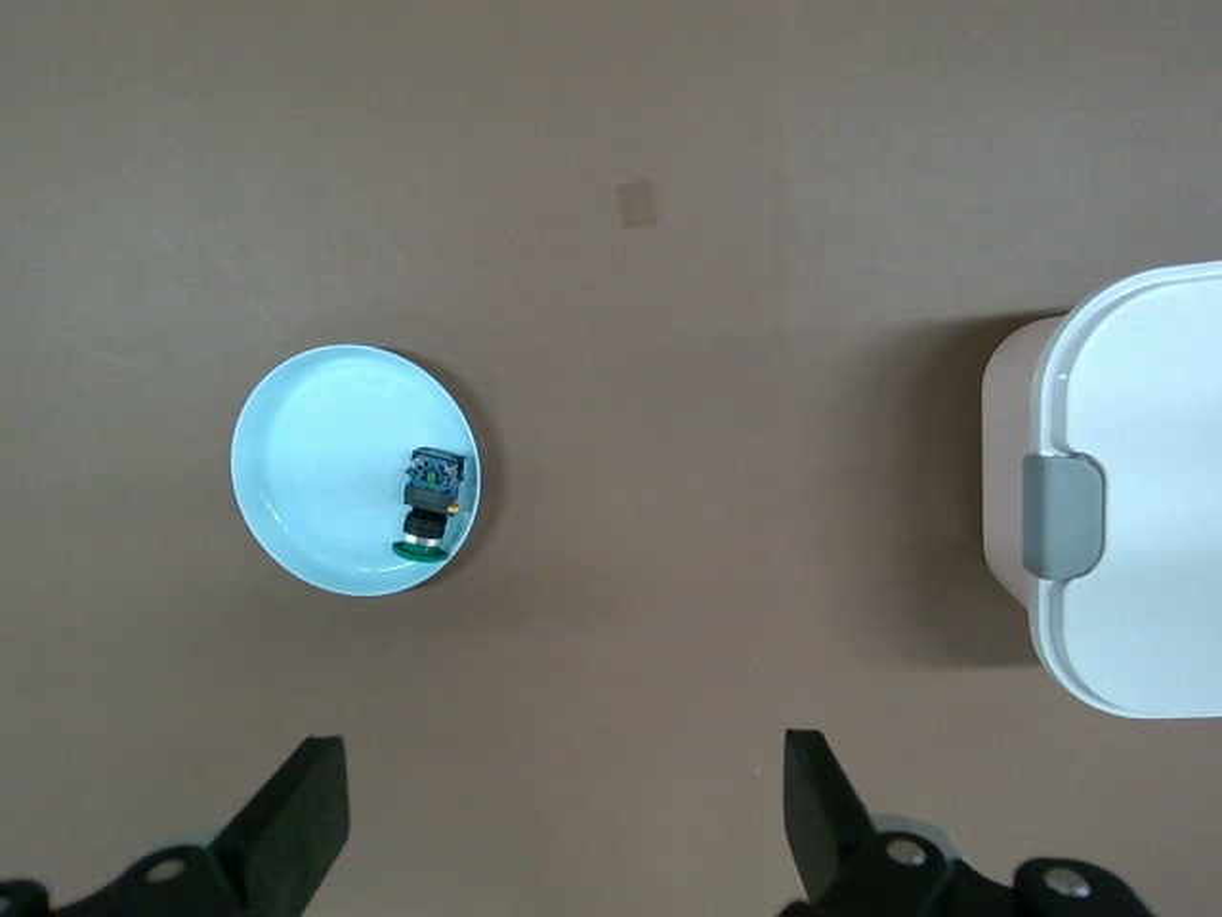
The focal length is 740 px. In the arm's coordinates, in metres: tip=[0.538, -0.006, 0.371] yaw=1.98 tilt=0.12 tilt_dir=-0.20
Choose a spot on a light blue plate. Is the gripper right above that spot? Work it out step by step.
Light blue plate: at (329, 430)
Where the gripper would land: (639, 455)
Error right in the image ≈ -0.230 m
Error up in the image ≈ 0.021 m
Image right, in the arm's axes = (cos(yaw), sin(yaw)) = (cos(1.98), sin(1.98)) = (-0.398, 0.917)
Image up, in the arm's axes = (-sin(yaw), cos(yaw)) = (-0.917, -0.398)
Move = error right · image right + error up · image up = -0.230 · (-0.398, 0.917) + 0.021 · (-0.917, -0.398) = (0.072, -0.219) m
Goal = tip + move = (0.538, -0.006) + (0.072, -0.219) = (0.610, -0.225) m
Length of the move = √(0.072² + (-0.219)²) = 0.231 m
Lined up (within 0.02 m)? 0.231 ≥ 0.02, so no
